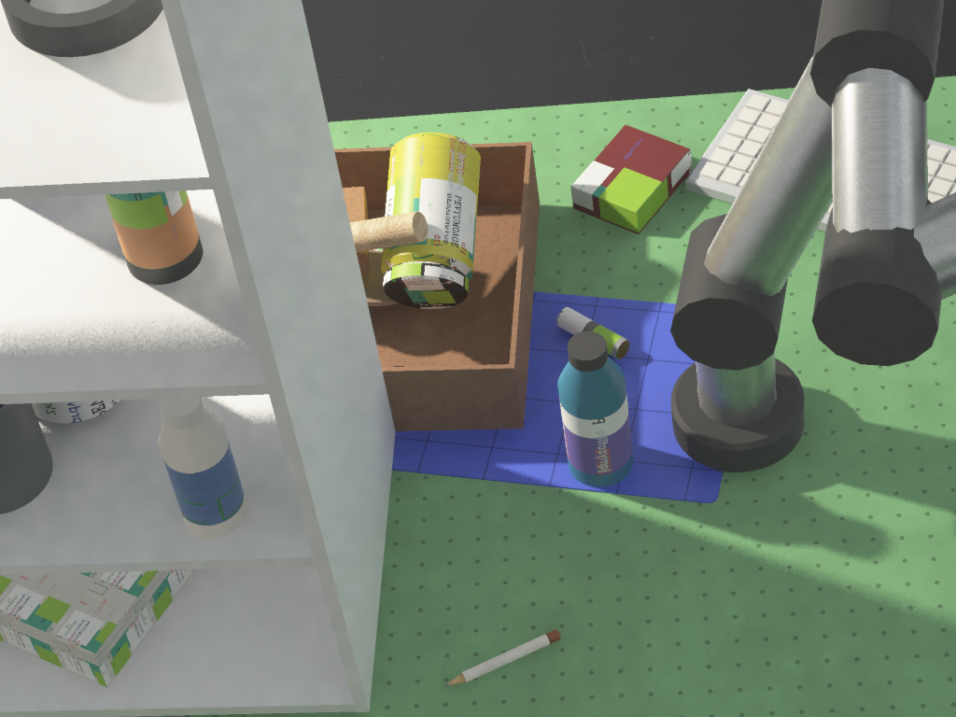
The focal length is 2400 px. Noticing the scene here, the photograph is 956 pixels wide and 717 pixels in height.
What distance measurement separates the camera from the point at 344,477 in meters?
1.724

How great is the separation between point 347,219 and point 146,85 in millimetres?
361

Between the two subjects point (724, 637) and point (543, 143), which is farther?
point (543, 143)

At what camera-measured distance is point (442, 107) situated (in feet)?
11.107

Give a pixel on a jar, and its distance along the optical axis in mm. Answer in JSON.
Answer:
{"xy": [448, 212], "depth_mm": 1971}

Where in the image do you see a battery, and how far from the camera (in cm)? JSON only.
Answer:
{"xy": [584, 323], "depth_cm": 200.3}

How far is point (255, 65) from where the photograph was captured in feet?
4.826

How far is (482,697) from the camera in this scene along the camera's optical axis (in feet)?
5.877

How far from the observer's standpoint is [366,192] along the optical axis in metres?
2.128

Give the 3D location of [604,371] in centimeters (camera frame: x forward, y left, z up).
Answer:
(183.0, -9.6, -1.0)

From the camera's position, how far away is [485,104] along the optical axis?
3.380 meters

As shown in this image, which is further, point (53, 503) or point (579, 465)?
point (579, 465)

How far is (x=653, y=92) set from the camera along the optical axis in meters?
3.356

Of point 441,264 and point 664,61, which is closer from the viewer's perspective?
point 441,264

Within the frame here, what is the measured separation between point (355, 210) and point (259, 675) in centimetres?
42.5

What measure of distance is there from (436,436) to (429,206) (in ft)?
0.618

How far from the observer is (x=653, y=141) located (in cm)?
212.7

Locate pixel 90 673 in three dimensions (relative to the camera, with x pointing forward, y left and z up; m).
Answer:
(1.818, 0.294, -0.239)

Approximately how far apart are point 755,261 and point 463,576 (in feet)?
1.128
